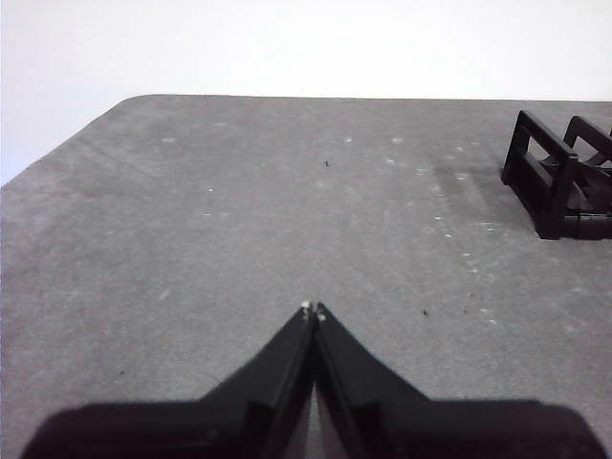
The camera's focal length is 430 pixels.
Of the two, the point at (437, 76) and the point at (504, 226), which one is farther back?
A) the point at (437, 76)
B) the point at (504, 226)
A
What's the distance to the point at (6, 223) from the camera position?
A) 24 inches
B) 37 inches
C) 16 inches
C
Which is nearer in depth, the rack at (560, 182) or the point at (187, 70)?
A) the point at (187, 70)
B) the rack at (560, 182)
B
